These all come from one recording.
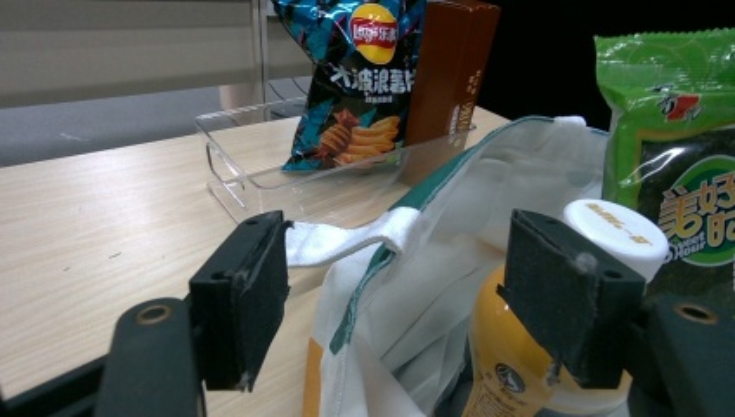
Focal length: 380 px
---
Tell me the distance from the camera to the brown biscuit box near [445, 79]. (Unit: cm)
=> 36.0 centimeters
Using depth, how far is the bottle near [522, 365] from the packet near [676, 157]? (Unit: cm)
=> 12.7 centimeters
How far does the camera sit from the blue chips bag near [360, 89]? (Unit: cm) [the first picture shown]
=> 37.0 centimeters
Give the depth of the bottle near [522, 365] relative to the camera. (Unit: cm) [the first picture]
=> 12.9 centimeters
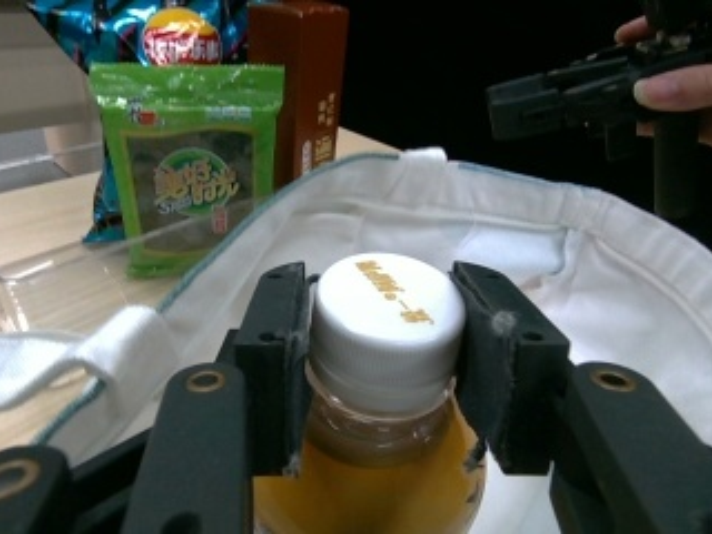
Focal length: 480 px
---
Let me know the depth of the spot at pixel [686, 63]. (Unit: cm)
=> 25.8 centimeters
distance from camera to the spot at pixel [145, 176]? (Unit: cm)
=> 31.7 centimeters
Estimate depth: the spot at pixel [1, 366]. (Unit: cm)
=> 14.6 centimeters
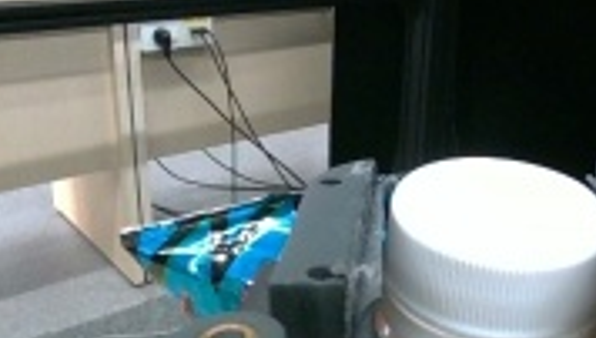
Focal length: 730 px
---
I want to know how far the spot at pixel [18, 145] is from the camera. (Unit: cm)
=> 164.3 centimeters
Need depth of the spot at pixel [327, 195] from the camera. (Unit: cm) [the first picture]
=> 41.8 centimeters
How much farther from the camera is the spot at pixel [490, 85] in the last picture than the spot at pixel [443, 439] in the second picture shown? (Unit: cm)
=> 137.0 centimeters
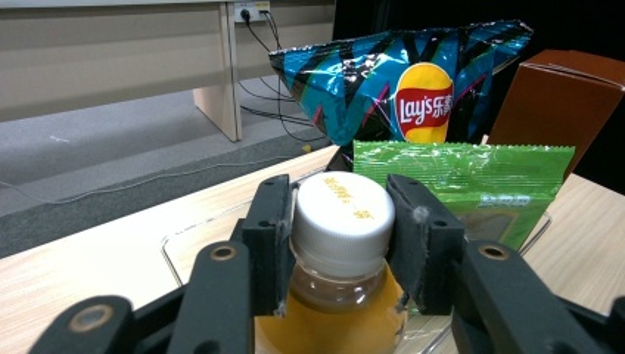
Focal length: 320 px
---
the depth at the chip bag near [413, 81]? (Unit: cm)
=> 19.7 centimeters
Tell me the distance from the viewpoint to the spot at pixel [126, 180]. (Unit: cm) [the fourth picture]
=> 141.7 centimeters
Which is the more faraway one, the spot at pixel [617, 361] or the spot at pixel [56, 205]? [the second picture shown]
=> the spot at pixel [56, 205]
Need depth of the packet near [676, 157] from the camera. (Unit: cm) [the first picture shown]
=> 17.3 centimeters
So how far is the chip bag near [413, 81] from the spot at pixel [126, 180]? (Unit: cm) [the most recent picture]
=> 151.2 centimeters
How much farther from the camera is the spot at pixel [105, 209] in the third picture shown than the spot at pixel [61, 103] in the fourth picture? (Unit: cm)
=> 77.6 centimeters
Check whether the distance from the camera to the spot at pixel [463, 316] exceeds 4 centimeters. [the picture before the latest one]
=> yes
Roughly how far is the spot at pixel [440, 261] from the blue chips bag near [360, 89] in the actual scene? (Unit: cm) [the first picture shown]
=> 18.3 centimeters
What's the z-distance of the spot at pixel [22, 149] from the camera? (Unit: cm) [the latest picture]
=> 155.3 centimeters
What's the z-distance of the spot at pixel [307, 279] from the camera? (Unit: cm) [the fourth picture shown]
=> 8.6 centimeters
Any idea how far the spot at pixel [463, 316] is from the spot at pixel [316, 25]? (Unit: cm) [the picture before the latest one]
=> 189.2 centimeters
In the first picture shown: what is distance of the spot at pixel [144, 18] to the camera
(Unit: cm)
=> 131.5 centimeters
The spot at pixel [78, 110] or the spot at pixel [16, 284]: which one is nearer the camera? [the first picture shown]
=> the spot at pixel [16, 284]
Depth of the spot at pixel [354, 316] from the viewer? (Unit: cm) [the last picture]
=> 8.5 centimeters
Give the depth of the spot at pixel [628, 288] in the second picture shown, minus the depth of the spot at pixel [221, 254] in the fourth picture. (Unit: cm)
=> 20.0 centimeters
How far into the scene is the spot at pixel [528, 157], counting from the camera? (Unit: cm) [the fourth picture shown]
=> 16.8 centimeters
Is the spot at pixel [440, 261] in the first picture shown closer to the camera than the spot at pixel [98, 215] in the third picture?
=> yes
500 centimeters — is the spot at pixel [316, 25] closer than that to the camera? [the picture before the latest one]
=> yes
